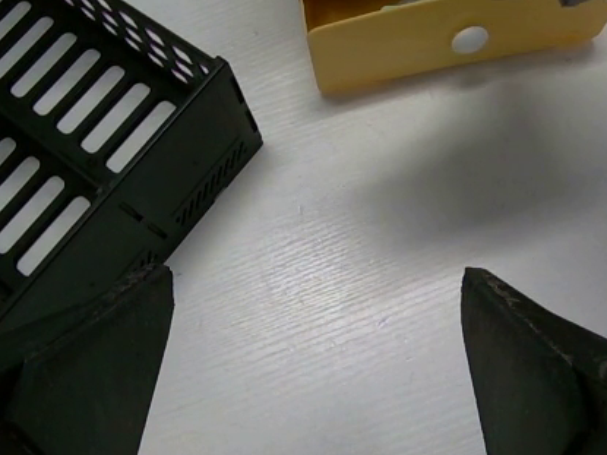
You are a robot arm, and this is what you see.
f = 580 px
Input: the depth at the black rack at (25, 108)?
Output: about 39.3 cm
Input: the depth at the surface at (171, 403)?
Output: about 32.9 cm
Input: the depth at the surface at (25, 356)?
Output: about 8.8 cm
